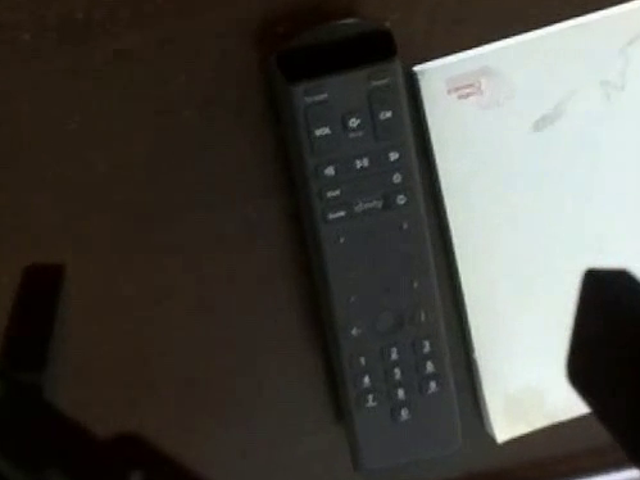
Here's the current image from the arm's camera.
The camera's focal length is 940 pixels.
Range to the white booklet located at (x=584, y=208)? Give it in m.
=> 0.443 meters
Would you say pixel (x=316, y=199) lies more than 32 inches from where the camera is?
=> no
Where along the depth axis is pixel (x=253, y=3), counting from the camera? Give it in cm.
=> 38.3 centimeters
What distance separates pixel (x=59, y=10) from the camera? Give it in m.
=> 0.367 meters
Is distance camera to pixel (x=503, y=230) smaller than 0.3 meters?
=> no
